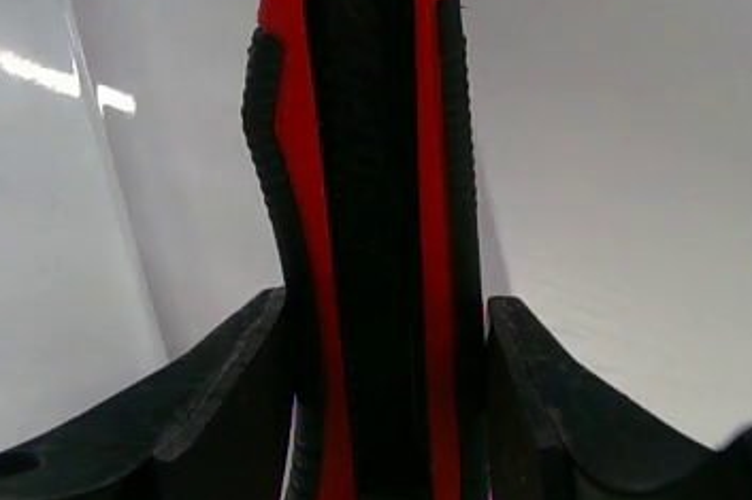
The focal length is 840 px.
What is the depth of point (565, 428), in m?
0.085
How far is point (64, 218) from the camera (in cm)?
23.4
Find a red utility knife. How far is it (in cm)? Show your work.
Position in the image: (367, 245)
Endpoints: (271, 217), (475, 202)
Size in pixels = sqrt((475 - 271)^2 + (217 - 202)^2) = 205 px
True size ≈ 3.2 cm
Distance = focal length * true size / size in pixels = 840 * 3.2 / 205 = 13.1 cm
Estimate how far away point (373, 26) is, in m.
0.125
